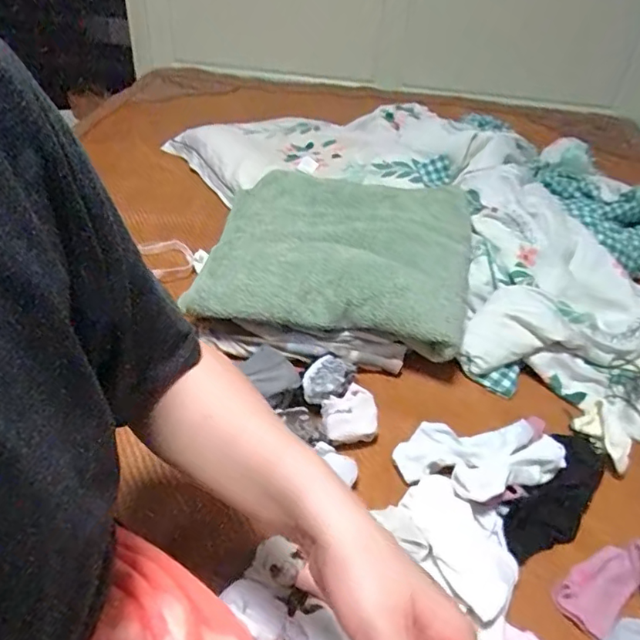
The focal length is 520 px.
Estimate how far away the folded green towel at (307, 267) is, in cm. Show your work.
Edges: (180, 297), (459, 348)
Physical size ≈ 45.8 cm
Size in the image = √((459 − 180)² + (348 − 297)²) = 284 px
Depth = focal length × physical size ÷ size in the image = 520 × 45.8 ÷ 284 = 83.9 cm
